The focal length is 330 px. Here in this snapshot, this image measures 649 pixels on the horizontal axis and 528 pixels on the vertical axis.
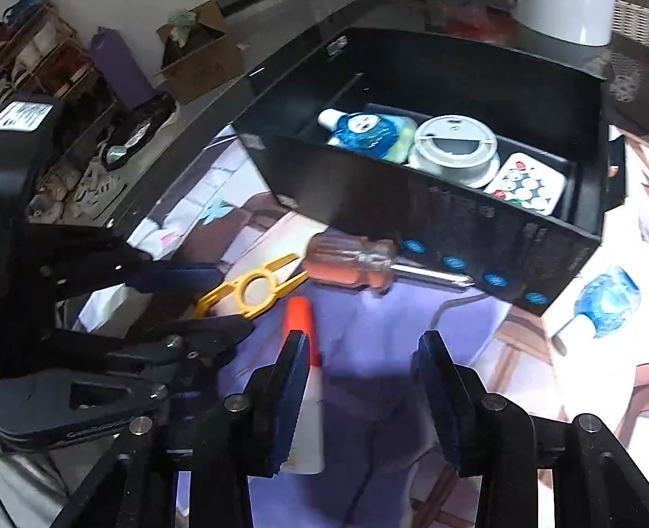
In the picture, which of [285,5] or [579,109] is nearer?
[579,109]

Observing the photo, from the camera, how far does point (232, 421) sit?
0.241 ft

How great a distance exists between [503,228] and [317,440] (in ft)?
0.39

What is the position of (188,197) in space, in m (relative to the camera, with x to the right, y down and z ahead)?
(-0.113, -0.053, 0.254)

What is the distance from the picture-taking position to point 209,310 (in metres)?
0.20

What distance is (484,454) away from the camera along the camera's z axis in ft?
0.20

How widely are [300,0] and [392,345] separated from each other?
246.4 cm

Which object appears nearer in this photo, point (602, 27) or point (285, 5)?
point (602, 27)

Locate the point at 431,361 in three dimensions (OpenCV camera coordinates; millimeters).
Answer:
(33, 31, 98)

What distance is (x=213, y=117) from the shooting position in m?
0.32

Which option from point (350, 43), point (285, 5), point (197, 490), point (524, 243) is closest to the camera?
point (197, 490)

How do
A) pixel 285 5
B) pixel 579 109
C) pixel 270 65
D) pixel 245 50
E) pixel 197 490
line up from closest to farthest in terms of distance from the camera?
1. pixel 197 490
2. pixel 579 109
3. pixel 270 65
4. pixel 245 50
5. pixel 285 5

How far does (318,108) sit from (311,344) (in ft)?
0.49

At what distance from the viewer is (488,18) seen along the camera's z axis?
0.30m

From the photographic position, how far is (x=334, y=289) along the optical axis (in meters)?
0.18

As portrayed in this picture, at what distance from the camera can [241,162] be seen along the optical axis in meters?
0.26

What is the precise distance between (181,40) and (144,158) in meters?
0.85

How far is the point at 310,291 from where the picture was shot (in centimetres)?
18.3

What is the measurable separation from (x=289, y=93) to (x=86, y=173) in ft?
4.33

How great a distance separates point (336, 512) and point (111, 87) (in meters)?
1.63

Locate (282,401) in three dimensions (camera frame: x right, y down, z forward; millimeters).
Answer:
(-12, 37, 85)

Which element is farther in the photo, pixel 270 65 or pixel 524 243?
pixel 270 65

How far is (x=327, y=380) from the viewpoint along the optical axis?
157 millimetres
